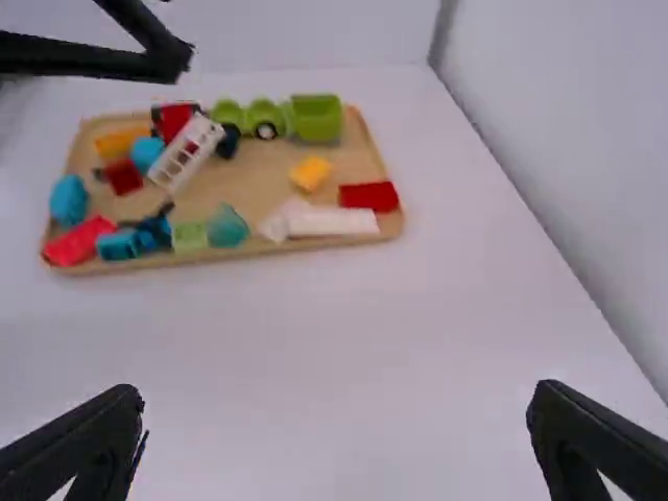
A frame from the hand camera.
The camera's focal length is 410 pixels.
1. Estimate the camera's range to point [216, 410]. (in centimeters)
32.8 cm
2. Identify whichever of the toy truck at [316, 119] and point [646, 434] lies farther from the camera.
the toy truck at [316, 119]
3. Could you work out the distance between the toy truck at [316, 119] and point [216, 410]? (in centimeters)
35.9 cm
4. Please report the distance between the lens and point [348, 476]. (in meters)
0.304 m
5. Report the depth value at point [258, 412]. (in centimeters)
32.9 cm
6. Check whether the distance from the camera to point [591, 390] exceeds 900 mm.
no
